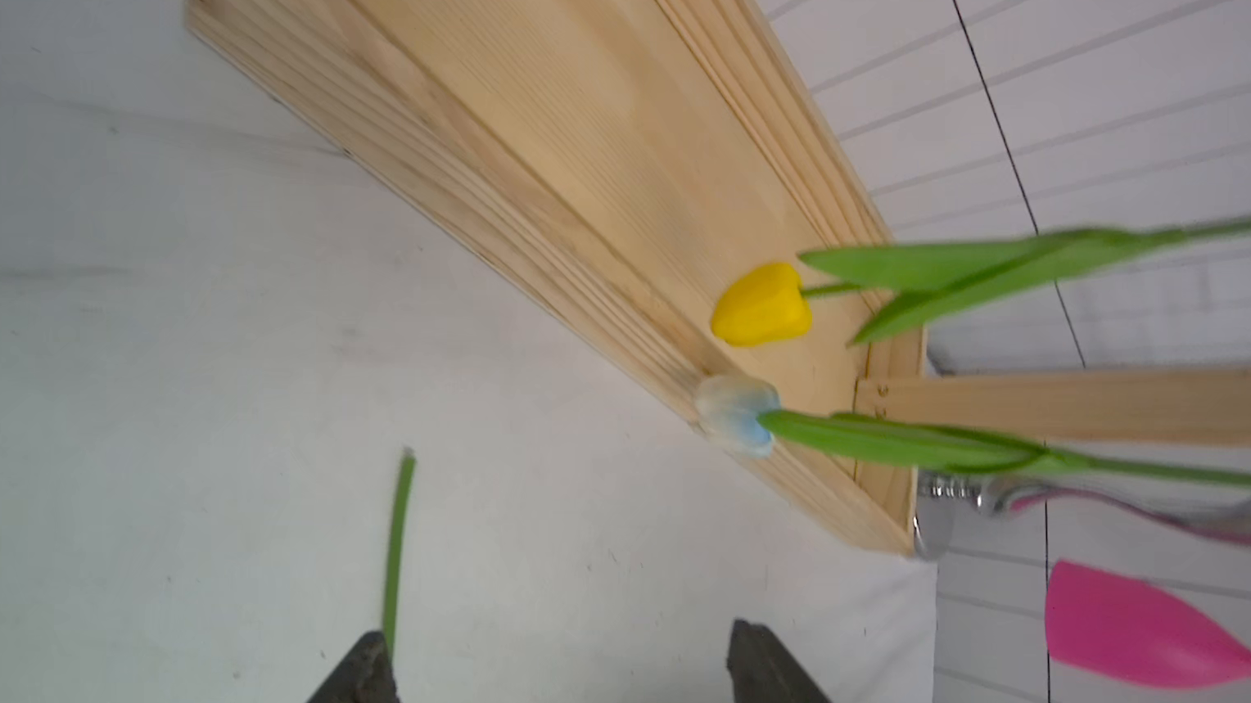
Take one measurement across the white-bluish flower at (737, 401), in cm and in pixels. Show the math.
Real size: about 3.8 cm
Opposite edges: (727, 450), (743, 375)
Size in pixels = sqrt((743 - 727)^2 + (450 - 375)^2) = 77 px
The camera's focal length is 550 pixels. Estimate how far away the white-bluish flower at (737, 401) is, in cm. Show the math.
Depth = focal length * real size / size in pixels = 550 * 3.8 / 77 = 27.1 cm
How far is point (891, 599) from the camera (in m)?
0.568
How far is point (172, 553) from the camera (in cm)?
17.7
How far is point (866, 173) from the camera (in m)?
0.527
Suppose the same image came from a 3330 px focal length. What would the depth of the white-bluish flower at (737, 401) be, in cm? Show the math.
Depth = focal length * real size / size in pixels = 3330 * 3.8 / 77 = 164.3 cm
